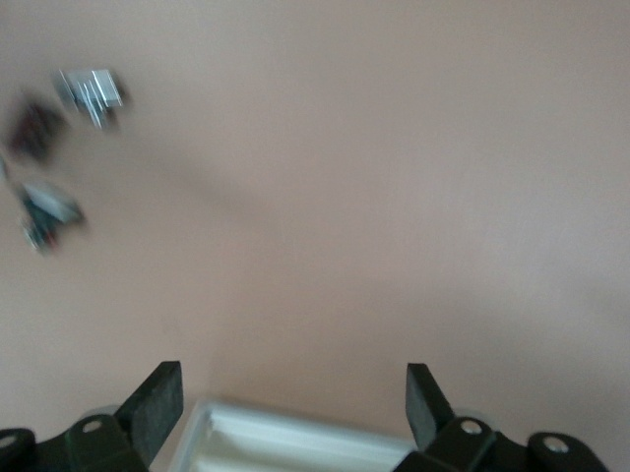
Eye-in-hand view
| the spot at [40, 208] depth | 16 inches |
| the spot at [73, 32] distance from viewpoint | 15 inches |
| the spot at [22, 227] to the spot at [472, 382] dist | 22 inches |
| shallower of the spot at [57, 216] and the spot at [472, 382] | The spot at [57, 216] |
